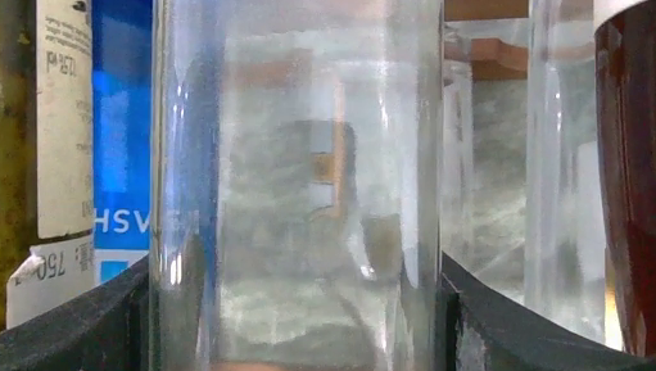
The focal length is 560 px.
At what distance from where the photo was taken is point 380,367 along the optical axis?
0.311ft

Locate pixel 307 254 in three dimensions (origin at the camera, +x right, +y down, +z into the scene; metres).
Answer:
(-0.004, 0.012, 0.095)

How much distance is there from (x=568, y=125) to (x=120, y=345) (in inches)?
6.48

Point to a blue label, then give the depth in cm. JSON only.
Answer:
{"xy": [120, 72], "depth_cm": 21.4}

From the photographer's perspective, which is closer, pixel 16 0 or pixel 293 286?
pixel 293 286

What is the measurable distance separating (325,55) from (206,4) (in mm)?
23

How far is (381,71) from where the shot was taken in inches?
3.80

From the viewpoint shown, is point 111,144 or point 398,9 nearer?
point 398,9

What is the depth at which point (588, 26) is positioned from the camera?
19.3 centimetres

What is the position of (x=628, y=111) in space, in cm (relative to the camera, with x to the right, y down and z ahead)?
(5.4, -1.3, 10.0)

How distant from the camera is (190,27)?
0.316 feet

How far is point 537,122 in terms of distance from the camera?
201 mm

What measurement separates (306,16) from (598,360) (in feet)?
0.223

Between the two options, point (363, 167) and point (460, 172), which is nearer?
point (363, 167)

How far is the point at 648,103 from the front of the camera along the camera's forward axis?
3.72 inches

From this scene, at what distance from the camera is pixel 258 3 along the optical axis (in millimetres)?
95

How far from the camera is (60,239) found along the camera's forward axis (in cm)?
12.7

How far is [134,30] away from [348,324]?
168 mm

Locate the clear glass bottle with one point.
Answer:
(295,189)
